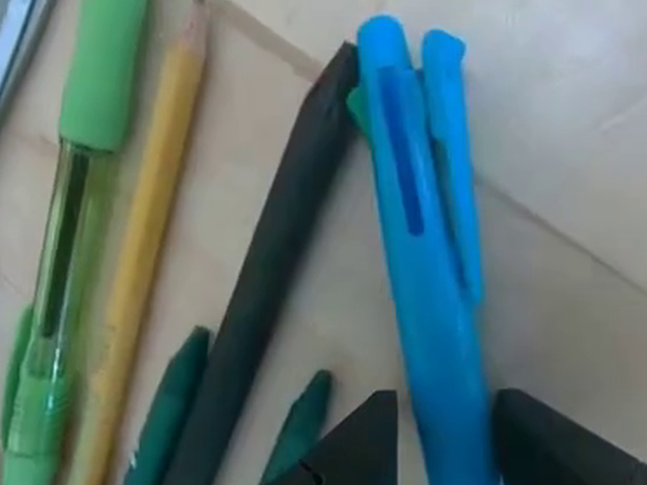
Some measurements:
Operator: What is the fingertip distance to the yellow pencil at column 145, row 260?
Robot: 0.070 m
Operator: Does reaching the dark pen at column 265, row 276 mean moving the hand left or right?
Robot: left
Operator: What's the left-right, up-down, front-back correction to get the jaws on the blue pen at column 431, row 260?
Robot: 0.005 m left, 0.031 m up, 0.001 m back
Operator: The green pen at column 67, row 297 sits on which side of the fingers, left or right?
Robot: left
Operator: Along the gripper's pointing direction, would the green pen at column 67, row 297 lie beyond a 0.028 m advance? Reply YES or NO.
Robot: NO
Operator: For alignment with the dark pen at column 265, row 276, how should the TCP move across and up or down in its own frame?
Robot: 0.035 m left, 0.025 m up
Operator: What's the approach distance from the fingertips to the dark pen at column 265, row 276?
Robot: 0.008 m
